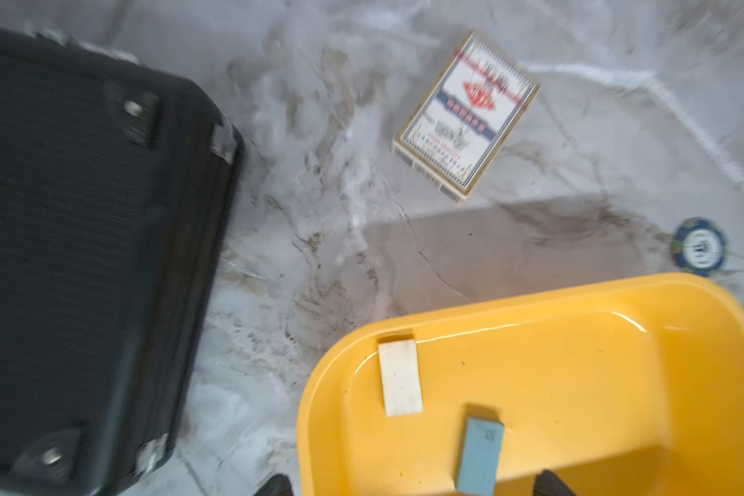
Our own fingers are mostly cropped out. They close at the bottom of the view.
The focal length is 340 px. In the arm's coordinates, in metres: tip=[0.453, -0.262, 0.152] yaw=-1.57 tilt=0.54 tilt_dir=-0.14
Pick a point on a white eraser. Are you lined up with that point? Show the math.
White eraser: pixel (399, 378)
Spot straight below the gripper: (399, 393)
Gap right in the image ≈ 0.000 m
Gap up in the image ≈ 0.009 m
Image right, in the arm's axes = (cos(yaw), sin(yaw)) = (cos(-1.57), sin(-1.57)) = (0.001, -1.000)
Image up, in the arm's axes = (-sin(yaw), cos(yaw)) = (1.000, 0.001)
Move = gap right · image right + gap up · image up = 0.000 · (0.001, -1.000) + 0.009 · (1.000, 0.001) = (0.009, 0.000) m
Target = tip + move = (0.453, -0.262) + (0.009, 0.000) = (0.462, -0.262) m
Distance to move = √(0.009² + 0.000²) = 0.009 m
Lined up (within 0.02 m)? 0.009 < 0.02, so yes
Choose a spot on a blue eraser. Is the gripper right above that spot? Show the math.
Blue eraser: pixel (481, 456)
Spot straight below the gripper: (399, 393)
Gap right in the image ≈ 0.051 m
Gap up in the image ≈ -0.038 m
Image right, in the arm's axes = (cos(yaw), sin(yaw)) = (cos(-1.57), sin(-1.57)) = (0.001, -1.000)
Image up, in the arm's axes = (-sin(yaw), cos(yaw)) = (1.000, 0.001)
Move = gap right · image right + gap up · image up = 0.051 · (0.001, -1.000) + (-0.038) · (1.000, 0.001) = (-0.038, -0.051) m
Target = tip + move = (0.453, -0.262) + (-0.038, -0.051) = (0.415, -0.313) m
Distance to move = √((-0.038)² + (-0.051)²) = 0.064 m
Lined up (within 0.02 m)? 0.064 ≥ 0.02, so no
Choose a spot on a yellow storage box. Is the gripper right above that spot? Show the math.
Yellow storage box: pixel (590, 402)
Spot straight below the gripper: (399, 393)
Gap right in the image ≈ 0.129 m
Gap up in the image ≈ -0.010 m
Image right, in the arm's axes = (cos(yaw), sin(yaw)) = (cos(-1.57), sin(-1.57)) = (0.001, -1.000)
Image up, in the arm's axes = (-sin(yaw), cos(yaw)) = (1.000, 0.001)
Move = gap right · image right + gap up · image up = 0.129 · (0.001, -1.000) + (-0.010) · (1.000, 0.001) = (-0.010, -0.129) m
Target = tip + move = (0.453, -0.262) + (-0.010, -0.129) = (0.443, -0.391) m
Distance to move = √((-0.010)² + (-0.129)²) = 0.129 m
Lined up (within 0.02 m)? 0.129 ≥ 0.02, so no
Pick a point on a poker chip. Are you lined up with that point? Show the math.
Poker chip: pixel (699, 245)
Spot straight below the gripper: (399, 393)
Gap right in the image ≈ 0.214 m
Gap up in the image ≈ 0.091 m
Image right, in the arm's axes = (cos(yaw), sin(yaw)) = (cos(-1.57), sin(-1.57)) = (0.001, -1.000)
Image up, in the arm's axes = (-sin(yaw), cos(yaw)) = (1.000, 0.001)
Move = gap right · image right + gap up · image up = 0.214 · (0.001, -1.000) + 0.091 · (1.000, 0.001) = (0.091, -0.214) m
Target = tip + move = (0.453, -0.262) + (0.091, -0.214) = (0.544, -0.476) m
Distance to move = √(0.091² + (-0.214)²) = 0.233 m
Lined up (within 0.02 m)? 0.233 ≥ 0.02, so no
